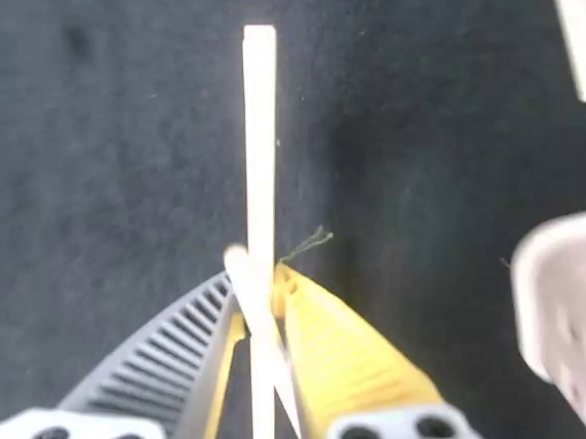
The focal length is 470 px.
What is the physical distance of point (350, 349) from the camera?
0.330ft

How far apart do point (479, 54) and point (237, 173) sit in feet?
0.287

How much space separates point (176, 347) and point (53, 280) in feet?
0.355

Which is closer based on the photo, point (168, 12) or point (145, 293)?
point (168, 12)

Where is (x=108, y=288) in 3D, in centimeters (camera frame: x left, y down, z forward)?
(7.2, 2.7, 18.1)

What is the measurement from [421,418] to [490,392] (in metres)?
0.146

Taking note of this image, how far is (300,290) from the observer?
0.409ft

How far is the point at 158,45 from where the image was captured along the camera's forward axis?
14.6cm

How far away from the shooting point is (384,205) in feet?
0.555

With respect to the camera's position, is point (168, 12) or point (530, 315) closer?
point (168, 12)

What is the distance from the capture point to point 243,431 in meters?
0.212

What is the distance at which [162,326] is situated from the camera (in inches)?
3.99

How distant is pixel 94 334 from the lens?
19.0 centimetres

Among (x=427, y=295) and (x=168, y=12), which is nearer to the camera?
(x=168, y=12)

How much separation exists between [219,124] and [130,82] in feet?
0.103

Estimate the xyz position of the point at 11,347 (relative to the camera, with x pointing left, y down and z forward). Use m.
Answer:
(0.116, 0.053, 0.192)

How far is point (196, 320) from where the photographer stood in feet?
0.344

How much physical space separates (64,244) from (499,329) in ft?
0.566

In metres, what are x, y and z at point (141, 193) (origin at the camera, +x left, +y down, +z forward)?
(0.055, -0.009, 0.166)

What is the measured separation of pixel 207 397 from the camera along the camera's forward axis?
0.093 m

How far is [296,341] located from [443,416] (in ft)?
0.123
